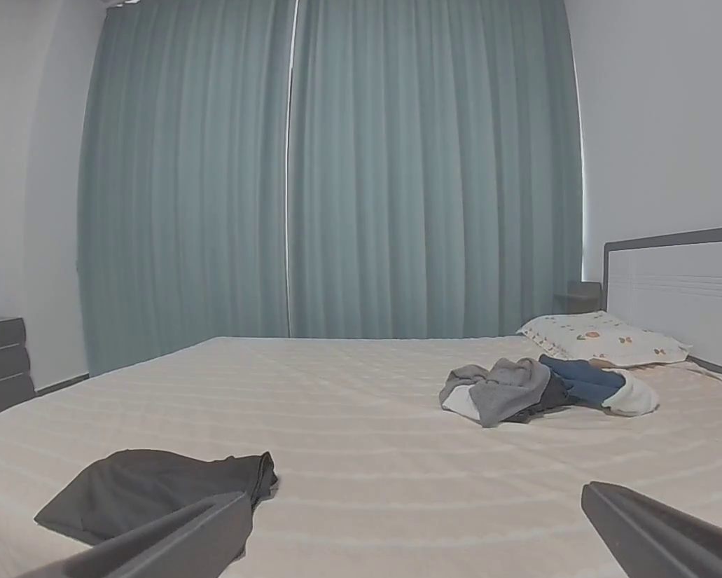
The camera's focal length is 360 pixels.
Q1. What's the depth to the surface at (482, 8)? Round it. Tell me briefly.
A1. Approximately 1.9 m.

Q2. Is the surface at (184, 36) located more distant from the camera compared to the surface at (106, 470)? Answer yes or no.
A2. yes

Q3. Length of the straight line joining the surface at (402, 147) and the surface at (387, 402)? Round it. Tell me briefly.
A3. Around 1.6 m.

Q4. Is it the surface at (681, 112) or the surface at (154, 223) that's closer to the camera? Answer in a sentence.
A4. I'd say the surface at (681, 112).

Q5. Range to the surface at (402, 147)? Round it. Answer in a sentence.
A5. That's 2.0 m.

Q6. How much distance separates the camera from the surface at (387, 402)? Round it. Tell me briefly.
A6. Maybe 0.8 m.

